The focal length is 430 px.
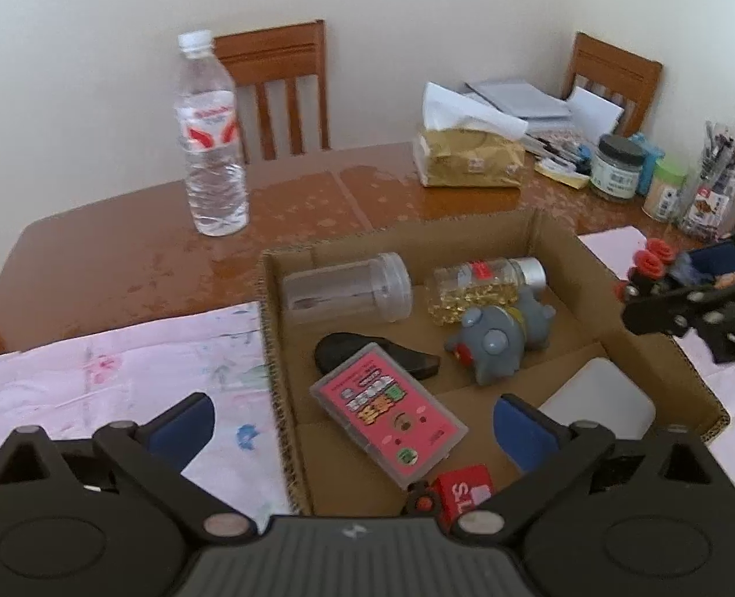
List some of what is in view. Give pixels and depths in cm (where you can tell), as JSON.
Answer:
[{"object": "grey toy", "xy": [498, 341], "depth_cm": 27.3}, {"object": "capsule bottle", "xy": [487, 288], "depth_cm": 30.9}, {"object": "pink card case", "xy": [388, 431], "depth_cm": 24.6}, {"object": "clear jar", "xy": [348, 288]}]

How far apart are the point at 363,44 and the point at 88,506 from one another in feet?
4.255

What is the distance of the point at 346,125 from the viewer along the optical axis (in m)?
1.246

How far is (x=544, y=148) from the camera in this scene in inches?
24.03

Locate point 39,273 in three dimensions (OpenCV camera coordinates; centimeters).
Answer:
(-39.3, -3.0, 40.9)

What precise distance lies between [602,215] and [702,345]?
8.84 inches

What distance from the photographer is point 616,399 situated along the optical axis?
226 millimetres

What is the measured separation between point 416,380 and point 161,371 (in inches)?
7.71

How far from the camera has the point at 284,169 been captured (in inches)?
22.37

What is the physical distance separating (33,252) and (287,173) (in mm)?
368

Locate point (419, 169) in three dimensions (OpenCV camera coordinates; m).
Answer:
(0.068, -0.166, 0.542)

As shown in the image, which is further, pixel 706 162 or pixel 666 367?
pixel 706 162

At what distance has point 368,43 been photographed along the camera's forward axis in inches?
43.31

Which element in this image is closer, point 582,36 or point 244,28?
point 244,28

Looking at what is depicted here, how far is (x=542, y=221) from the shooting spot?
35.9 cm

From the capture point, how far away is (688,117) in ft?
2.945

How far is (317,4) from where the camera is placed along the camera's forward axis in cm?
98.2

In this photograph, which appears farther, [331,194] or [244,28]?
[244,28]
